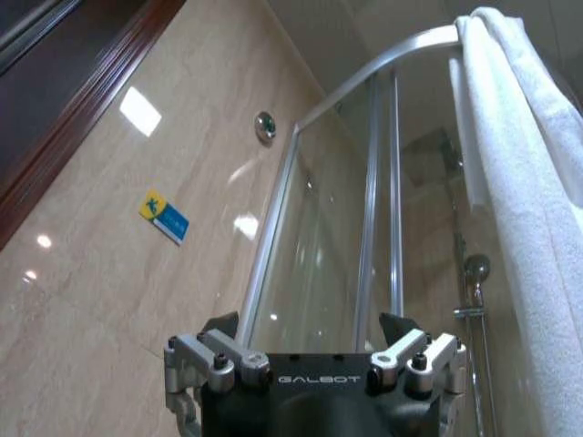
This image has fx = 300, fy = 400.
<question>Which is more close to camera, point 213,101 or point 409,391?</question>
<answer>point 409,391</answer>
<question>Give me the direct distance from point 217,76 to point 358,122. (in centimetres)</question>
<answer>approximately 50.0 centimetres</answer>
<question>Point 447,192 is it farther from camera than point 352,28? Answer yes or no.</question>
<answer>yes</answer>
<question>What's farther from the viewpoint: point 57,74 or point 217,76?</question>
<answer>point 217,76</answer>
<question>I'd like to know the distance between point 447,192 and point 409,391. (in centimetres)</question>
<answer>approximately 167.0 centimetres</answer>
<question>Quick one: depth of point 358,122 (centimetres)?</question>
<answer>approximately 103.5 centimetres</answer>
